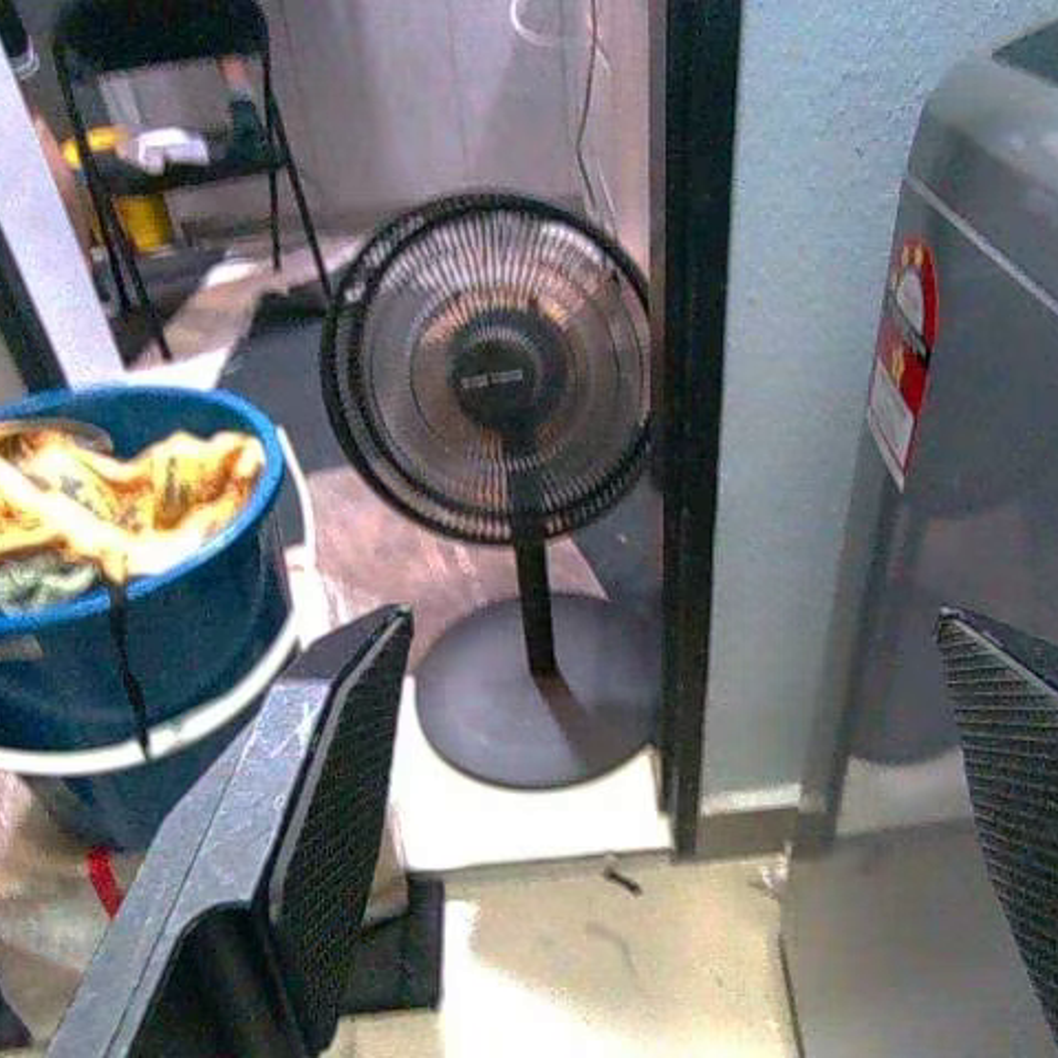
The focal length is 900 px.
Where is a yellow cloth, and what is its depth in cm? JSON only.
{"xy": [25, 494], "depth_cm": 65.2}
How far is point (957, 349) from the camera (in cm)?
37.3
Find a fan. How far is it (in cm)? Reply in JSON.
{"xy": [486, 342], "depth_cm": 80.3}
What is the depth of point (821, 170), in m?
0.539
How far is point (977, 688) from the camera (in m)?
0.102
